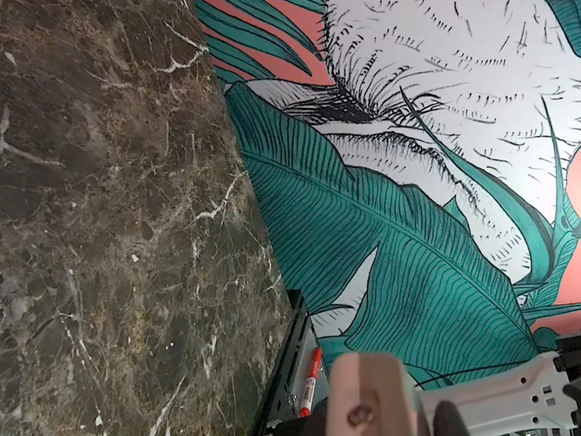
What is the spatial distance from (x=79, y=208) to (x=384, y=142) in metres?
0.482

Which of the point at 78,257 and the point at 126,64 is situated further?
the point at 126,64

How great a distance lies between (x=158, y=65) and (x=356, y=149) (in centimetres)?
33.6

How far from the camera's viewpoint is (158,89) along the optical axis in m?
0.489

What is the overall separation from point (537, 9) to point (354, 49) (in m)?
0.305

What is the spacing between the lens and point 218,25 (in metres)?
0.705

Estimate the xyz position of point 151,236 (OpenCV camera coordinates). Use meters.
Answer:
(-0.118, 0.013, 0.420)

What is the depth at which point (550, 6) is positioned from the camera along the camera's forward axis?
0.584m

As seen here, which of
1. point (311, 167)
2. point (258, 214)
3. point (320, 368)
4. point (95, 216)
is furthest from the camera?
point (320, 368)

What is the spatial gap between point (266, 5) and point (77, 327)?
1.756 ft

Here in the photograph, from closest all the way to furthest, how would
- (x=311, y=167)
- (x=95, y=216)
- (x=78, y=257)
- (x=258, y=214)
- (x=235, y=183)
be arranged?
(x=78, y=257)
(x=95, y=216)
(x=235, y=183)
(x=258, y=214)
(x=311, y=167)

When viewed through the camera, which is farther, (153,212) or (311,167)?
(311,167)

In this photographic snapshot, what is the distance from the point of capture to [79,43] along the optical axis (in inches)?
15.18

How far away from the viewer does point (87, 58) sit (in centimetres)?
39.0

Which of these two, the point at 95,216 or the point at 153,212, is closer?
the point at 95,216

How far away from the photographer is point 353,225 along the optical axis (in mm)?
752

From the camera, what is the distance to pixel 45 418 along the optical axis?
28.8cm

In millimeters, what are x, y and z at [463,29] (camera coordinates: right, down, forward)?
(279, -286, 625)

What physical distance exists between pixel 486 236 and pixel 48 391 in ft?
2.110

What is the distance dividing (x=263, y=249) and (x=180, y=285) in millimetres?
240

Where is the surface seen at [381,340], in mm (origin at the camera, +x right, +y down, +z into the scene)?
(179, 217, 808)

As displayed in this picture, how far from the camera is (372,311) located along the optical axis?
2.604 feet

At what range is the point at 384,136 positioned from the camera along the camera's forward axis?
69.8cm
